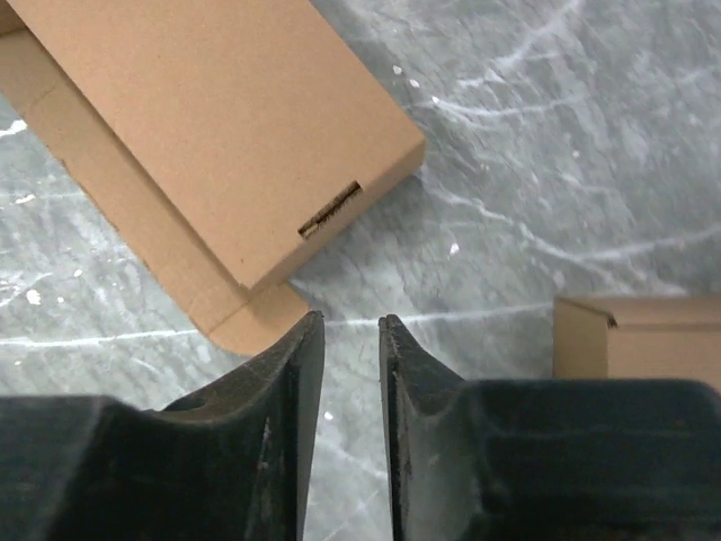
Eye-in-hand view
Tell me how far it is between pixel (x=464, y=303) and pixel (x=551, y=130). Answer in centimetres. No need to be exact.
10 cm

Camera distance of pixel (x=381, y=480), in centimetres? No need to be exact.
Approximately 23 cm.

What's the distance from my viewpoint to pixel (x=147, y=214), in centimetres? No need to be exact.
Close to 21 cm.

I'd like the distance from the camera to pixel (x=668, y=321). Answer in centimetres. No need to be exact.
16 cm.

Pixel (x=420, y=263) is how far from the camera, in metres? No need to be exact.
Roughly 0.22 m.

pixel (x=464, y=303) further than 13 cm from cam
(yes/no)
Yes.

